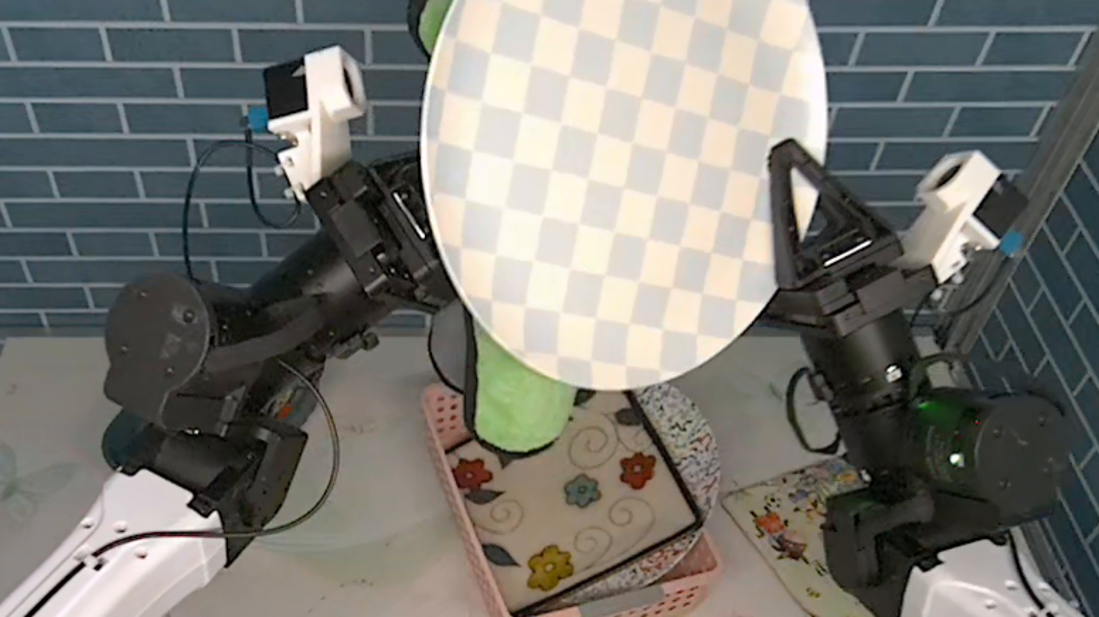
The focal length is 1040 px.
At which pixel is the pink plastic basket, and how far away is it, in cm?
(659, 583), 94.1 cm
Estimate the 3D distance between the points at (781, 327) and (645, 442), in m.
0.409
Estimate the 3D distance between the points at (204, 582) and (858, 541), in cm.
37.1
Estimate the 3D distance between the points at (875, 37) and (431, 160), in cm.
70.3
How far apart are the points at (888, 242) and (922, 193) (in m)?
0.061
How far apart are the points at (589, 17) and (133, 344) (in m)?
0.268
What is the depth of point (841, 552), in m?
0.615
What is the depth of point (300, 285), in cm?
53.3
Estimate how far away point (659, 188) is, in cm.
54.6
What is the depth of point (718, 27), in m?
0.538
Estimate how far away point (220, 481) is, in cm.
54.0
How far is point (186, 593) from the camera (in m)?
0.543
